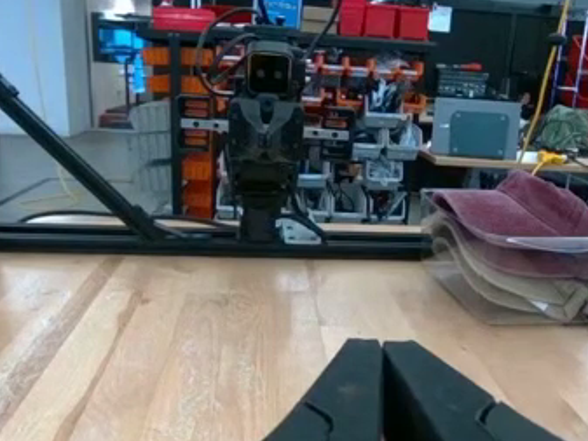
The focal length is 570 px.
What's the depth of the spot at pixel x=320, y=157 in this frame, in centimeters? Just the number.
255.5
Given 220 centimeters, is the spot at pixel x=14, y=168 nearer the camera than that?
No.
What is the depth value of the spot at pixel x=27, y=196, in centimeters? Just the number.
400.0
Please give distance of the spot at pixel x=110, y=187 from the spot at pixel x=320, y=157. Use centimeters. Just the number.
185.3
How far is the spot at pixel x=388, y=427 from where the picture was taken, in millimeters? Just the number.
87
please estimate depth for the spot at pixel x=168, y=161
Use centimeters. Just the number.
296.8
